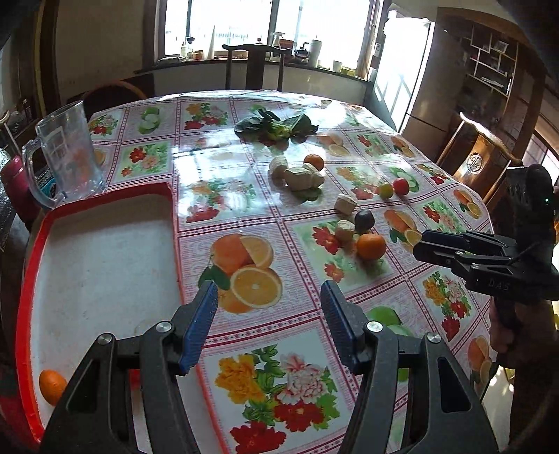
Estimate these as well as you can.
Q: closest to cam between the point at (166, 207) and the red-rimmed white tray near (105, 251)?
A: red-rimmed white tray near (105, 251)
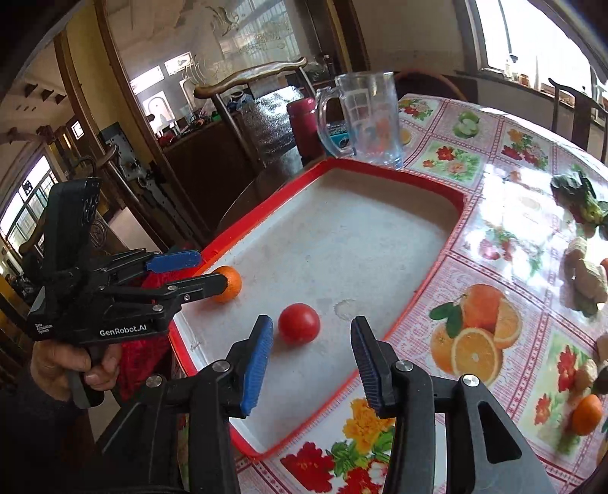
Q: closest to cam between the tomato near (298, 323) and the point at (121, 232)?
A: tomato near (298, 323)
